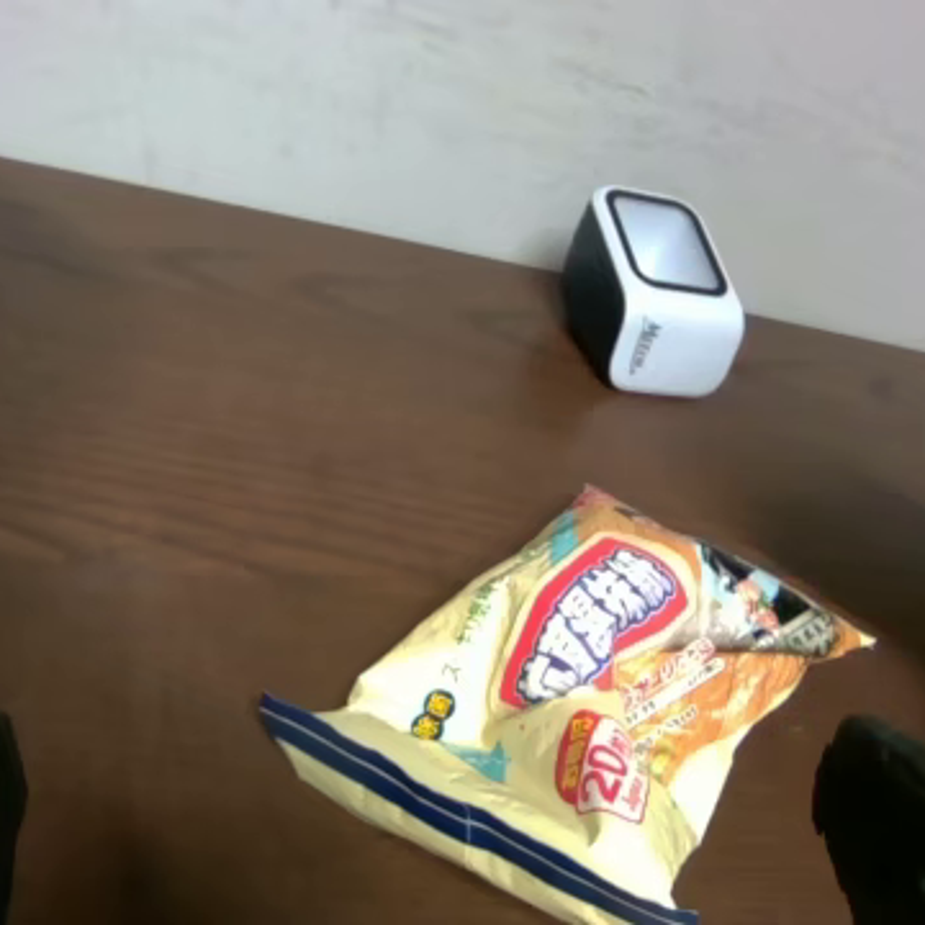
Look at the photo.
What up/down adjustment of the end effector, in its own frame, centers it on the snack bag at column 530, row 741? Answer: Down: 0.115 meters
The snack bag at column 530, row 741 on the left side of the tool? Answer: No
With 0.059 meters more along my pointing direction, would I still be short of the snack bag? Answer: Yes
